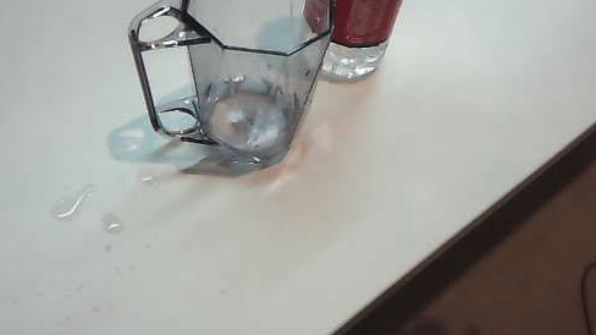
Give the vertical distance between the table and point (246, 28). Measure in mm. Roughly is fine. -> Measured up from the table, point (246, 28) is at 60 mm.
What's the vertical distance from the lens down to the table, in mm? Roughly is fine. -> The lens's height over the table is 285 mm.
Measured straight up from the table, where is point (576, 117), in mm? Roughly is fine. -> Point (576, 117) is 0 mm above the table.
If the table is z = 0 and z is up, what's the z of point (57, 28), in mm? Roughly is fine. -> Relative to the table, the height of point (57, 28) is 0 mm.
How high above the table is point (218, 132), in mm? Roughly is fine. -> Measured up from the table, point (218, 132) is at 30 mm.
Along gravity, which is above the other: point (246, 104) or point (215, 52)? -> The one that's higher is point (215, 52).
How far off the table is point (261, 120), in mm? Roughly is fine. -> Point (261, 120) is 46 mm above the table.
